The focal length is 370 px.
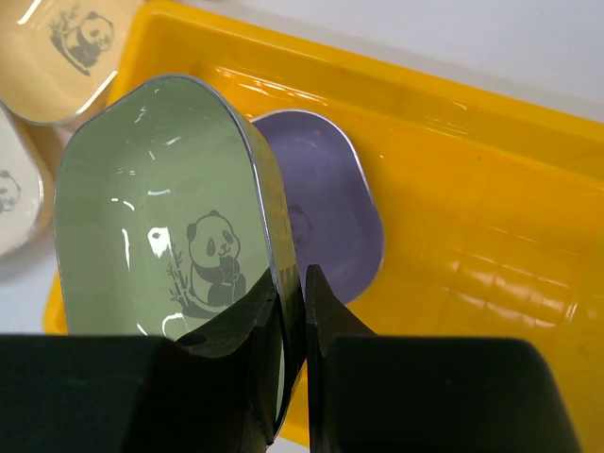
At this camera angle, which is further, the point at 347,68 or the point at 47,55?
the point at 47,55

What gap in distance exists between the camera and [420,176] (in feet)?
0.925

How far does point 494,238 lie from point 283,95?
19.6cm

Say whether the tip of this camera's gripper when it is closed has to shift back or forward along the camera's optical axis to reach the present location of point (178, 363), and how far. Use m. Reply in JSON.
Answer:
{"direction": "back", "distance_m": 0.115}

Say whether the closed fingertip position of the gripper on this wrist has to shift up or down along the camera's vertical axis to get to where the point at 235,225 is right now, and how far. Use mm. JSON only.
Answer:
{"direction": "up", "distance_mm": 19}

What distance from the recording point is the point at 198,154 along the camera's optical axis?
16.5 cm

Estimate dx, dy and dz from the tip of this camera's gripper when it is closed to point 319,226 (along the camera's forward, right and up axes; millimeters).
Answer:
(133, 13, 17)

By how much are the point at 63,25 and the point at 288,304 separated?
13.72 inches

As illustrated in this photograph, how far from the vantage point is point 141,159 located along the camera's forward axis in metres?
0.178

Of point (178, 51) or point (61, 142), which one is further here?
point (61, 142)

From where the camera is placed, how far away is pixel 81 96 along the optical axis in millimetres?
313

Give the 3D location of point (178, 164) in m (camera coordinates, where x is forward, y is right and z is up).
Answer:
(0.172, -0.061, 0.028)

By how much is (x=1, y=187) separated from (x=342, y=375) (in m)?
0.402

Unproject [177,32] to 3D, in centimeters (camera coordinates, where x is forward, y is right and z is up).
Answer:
(25.7, -9.3, 13.4)

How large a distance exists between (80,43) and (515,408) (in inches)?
15.45

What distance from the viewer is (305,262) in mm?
284

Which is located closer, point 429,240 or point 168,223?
point 168,223

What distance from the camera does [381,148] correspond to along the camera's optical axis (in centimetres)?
28.5

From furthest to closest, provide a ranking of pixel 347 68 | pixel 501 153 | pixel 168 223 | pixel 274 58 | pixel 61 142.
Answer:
1. pixel 61 142
2. pixel 501 153
3. pixel 274 58
4. pixel 347 68
5. pixel 168 223

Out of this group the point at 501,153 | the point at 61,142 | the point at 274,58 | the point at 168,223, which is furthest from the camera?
the point at 61,142

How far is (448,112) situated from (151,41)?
0.206m

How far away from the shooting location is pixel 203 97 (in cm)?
14.2

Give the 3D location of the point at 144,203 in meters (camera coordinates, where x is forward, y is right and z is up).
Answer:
(0.184, -0.083, 0.010)

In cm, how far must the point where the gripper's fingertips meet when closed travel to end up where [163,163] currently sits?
8.4

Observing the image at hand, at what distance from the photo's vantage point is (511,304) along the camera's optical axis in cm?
27.6

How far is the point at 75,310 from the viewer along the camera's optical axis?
0.183 m
